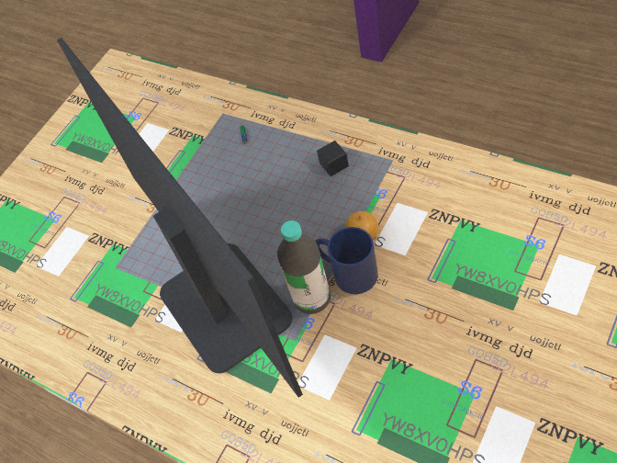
Given the monitor located at <198, 258> and the block located at <332, 158>, the farther one from the lens is the block.
The bottle located at <303, 269> has a depth from the camera of 1.17 m.
The depth at the mug located at <352, 252> is 1.32 m.
In camera coordinates, the spot at pixel <106, 199> has a depth of 1.51 m.
Measured from the camera, the spot at pixel <346, 162> is 1.45 m away.
